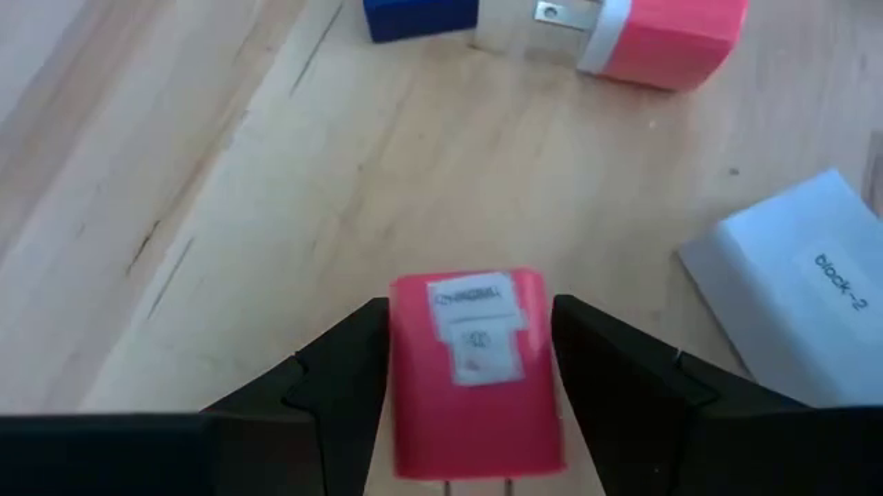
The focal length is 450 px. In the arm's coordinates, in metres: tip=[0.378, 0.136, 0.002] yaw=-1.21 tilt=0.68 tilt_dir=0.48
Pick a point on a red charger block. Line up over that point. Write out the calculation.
Red charger block: at (476, 429)
Spot straight below the gripper: (483, 324)
Error right in the image: about -0.002 m
Error up in the image: about -0.022 m
Image right, in the arm's axes = (cos(yaw), sin(yaw)) = (cos(-1.21), sin(-1.21)) = (0.353, -0.936)
Image up, in the arm's axes = (-sin(yaw), cos(yaw)) = (0.936, 0.353)
Move = error right * image right + error up * image up = -0.002 * (0.353, -0.936) + (-0.022) * (0.936, 0.353) = (-0.021, -0.006) m
Target = tip + move = (0.378, 0.136) + (-0.021, -0.006) = (0.357, 0.130) m
Length of the move = sqrt((-0.021)^2 + (-0.006)^2) = 0.022 m
Lined up already (within 0.02 m)? 0.022 >= 0.02, so no
